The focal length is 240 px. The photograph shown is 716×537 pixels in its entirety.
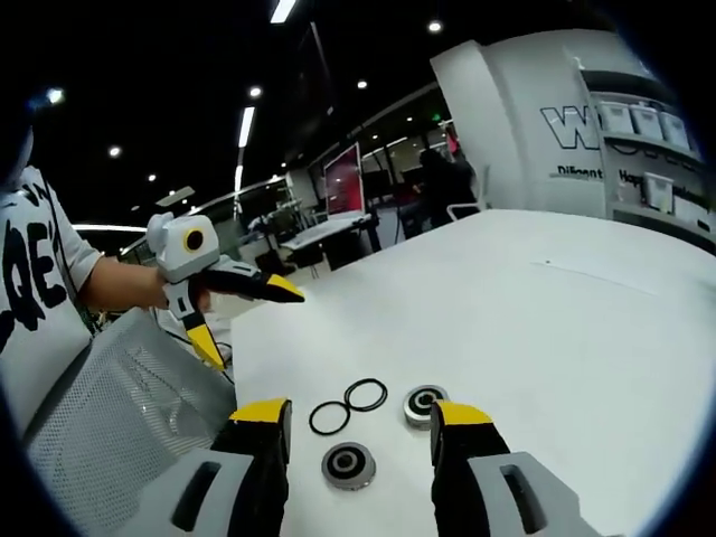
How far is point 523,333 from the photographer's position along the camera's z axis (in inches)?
9.52

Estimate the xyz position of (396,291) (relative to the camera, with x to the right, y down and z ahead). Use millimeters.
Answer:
(69, 14, 449)

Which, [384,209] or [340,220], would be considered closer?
[340,220]

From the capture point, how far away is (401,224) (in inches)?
80.94

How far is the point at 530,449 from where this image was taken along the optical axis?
11.6 cm

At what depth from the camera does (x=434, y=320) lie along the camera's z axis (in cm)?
32.9

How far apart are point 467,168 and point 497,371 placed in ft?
7.40

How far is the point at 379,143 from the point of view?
382.6 centimetres

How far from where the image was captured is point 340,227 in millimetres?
704

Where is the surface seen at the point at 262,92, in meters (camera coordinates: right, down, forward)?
(-1.130, -2.218, 1.885)

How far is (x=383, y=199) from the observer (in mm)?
2620

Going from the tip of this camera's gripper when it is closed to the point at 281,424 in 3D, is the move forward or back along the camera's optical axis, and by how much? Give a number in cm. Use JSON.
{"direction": "back", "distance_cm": 4.6}

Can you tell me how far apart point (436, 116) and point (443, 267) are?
3.45 metres

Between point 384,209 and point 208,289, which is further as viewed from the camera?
point 384,209

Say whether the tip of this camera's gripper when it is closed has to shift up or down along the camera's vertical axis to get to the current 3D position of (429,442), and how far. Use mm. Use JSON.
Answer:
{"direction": "down", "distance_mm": 73}

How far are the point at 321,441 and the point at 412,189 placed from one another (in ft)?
8.00

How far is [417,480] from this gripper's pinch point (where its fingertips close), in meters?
0.10

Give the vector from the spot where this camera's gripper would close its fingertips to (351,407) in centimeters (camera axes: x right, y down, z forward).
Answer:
(-1.3, 6.6, 9.5)

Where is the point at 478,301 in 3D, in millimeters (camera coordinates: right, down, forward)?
(186, 27, 340)

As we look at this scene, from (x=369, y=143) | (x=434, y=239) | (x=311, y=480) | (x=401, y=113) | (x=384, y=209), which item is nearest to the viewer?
(x=311, y=480)

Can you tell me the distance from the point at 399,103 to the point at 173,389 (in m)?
4.01

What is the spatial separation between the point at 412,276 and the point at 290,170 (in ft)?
17.08

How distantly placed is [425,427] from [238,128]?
3720 mm

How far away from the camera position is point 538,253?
0.43m

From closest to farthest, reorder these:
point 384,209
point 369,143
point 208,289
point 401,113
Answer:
point 208,289 → point 384,209 → point 401,113 → point 369,143

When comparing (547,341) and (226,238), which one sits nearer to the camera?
(547,341)

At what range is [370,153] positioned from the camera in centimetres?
403.9
